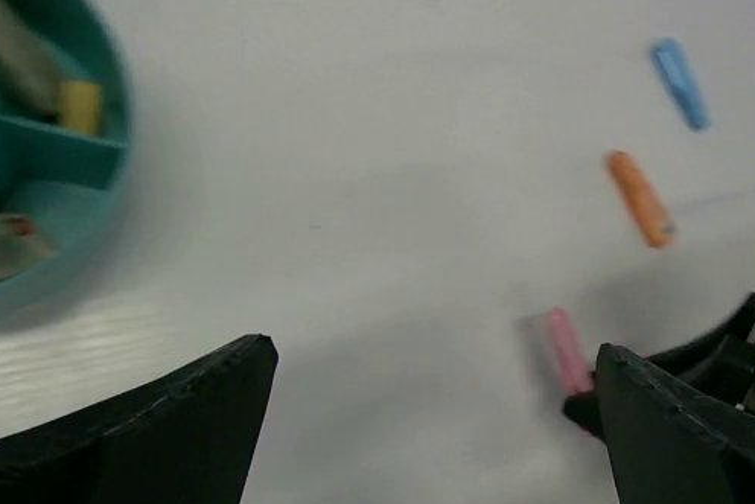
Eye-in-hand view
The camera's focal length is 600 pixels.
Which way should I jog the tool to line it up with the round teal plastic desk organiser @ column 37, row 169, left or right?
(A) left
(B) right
A

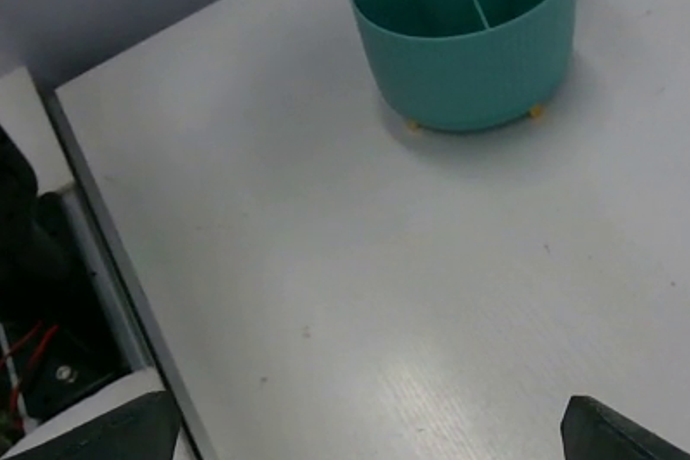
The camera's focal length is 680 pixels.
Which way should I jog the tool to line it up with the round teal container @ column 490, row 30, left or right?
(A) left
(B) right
B

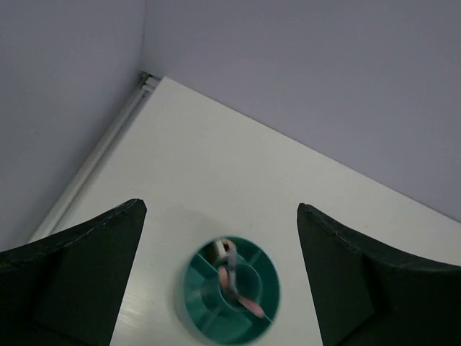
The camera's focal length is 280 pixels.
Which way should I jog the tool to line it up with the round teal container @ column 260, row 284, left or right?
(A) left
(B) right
B

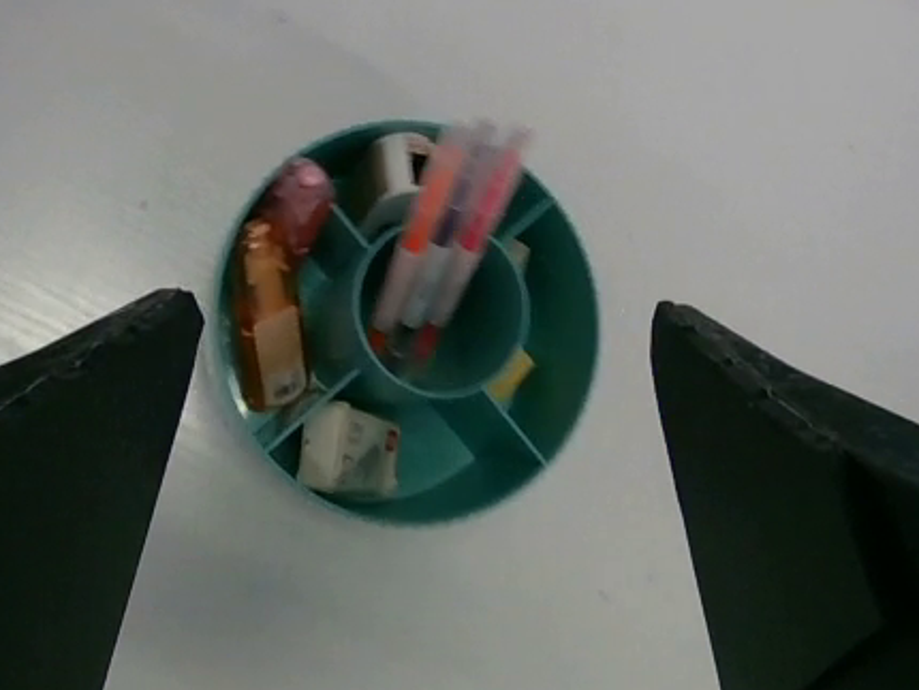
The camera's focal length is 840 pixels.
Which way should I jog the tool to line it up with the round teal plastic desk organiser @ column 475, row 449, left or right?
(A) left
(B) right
B

